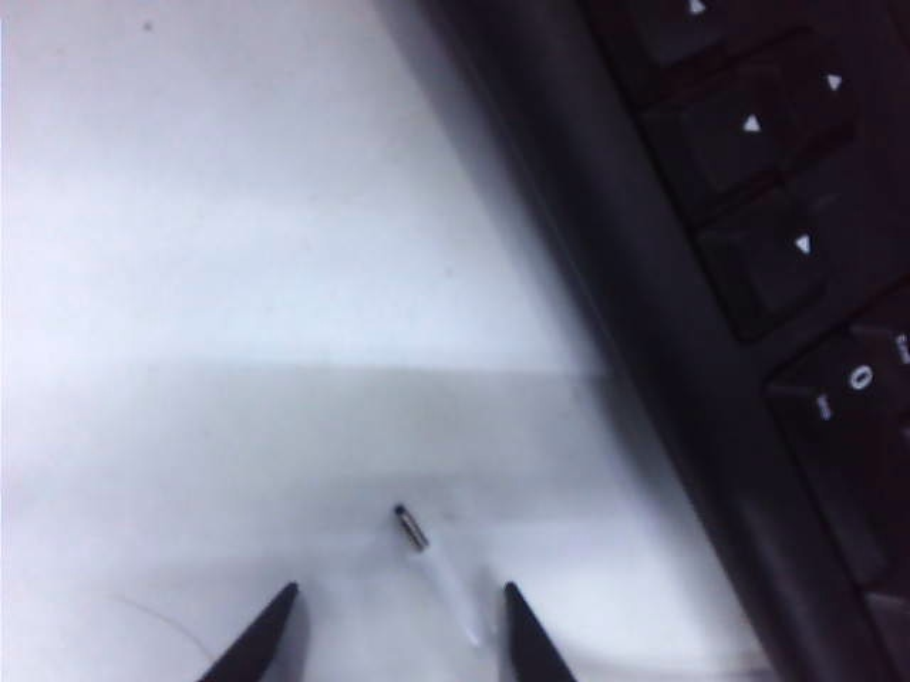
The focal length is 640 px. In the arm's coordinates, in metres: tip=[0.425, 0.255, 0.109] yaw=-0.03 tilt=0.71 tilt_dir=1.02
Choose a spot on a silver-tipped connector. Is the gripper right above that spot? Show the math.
Silver-tipped connector: pixel (410, 527)
Where the gripper would land: (381, 567)
Error right in the picture ~ 0.004 m
Error up in the picture ~ 0.006 m
Picture right, in the arm's axes = (cos(yaw), sin(yaw)) = (cos(-0.03), sin(-0.03)) = (1.000, -0.030)
Picture up, in the arm's axes = (-sin(yaw), cos(yaw)) = (0.030, 1.000)
Move = error right * picture right + error up * picture up = 0.004 * (1.000, -0.030) + 0.006 * (0.030, 1.000) = (0.004, 0.006) m
New position = tip + move = (0.425, 0.255) + (0.004, 0.006) = (0.429, 0.261) m
Distance to move = sqrt(0.004**2 + 0.006**2) = 0.007 m
Lined up (within 0.02 m)? 0.007 < 0.02, so yes
